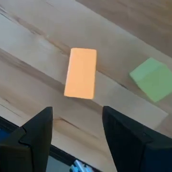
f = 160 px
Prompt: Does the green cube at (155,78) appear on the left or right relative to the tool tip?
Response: Right.

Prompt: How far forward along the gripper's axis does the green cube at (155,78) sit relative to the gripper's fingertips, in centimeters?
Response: 4 cm.

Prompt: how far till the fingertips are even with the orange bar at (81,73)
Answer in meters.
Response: 0.05 m.

